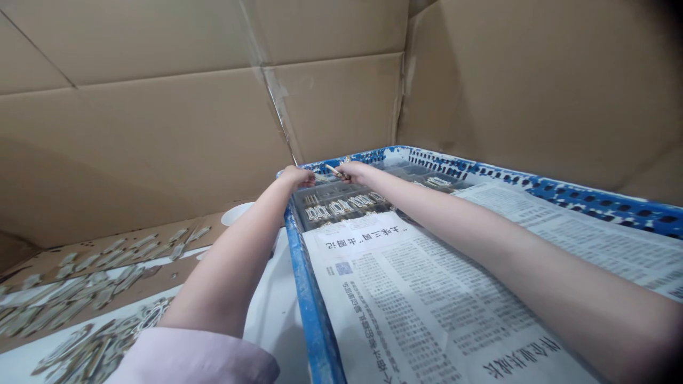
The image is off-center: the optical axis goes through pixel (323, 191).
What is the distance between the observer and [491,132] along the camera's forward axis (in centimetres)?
31.8

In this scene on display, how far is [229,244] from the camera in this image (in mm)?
172

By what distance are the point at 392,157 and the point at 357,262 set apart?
1.564 ft

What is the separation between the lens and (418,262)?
207 mm

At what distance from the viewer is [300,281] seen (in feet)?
0.55

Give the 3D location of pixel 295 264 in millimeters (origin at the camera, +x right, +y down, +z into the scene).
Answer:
(-32, 109, 190)

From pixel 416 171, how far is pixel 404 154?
0.09m

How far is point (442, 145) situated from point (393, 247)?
38.2cm

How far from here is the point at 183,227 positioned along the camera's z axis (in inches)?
20.06

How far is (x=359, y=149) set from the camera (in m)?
0.55

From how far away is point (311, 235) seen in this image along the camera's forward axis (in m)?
0.26

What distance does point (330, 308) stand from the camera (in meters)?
0.16

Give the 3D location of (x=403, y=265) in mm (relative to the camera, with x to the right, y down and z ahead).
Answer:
(97, 120, 206)

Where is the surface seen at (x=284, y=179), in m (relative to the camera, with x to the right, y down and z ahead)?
(-0.067, -0.026, 0.285)

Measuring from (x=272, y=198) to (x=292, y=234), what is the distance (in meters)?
0.07

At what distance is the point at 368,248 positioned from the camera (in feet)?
0.76
